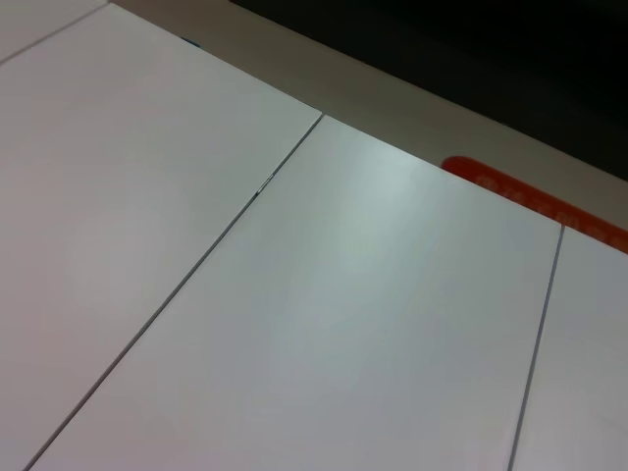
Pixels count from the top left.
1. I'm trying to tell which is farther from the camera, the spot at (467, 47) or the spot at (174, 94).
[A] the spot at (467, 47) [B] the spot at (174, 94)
A
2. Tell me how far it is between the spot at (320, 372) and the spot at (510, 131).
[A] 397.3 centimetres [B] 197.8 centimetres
B
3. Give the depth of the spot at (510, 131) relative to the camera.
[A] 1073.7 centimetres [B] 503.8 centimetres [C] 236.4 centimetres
C
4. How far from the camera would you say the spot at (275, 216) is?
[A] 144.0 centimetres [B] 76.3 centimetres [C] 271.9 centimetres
B
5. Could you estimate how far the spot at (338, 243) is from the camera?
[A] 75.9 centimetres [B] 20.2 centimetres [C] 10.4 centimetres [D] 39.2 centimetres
A
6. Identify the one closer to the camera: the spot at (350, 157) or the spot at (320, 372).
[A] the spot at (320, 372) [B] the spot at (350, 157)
A
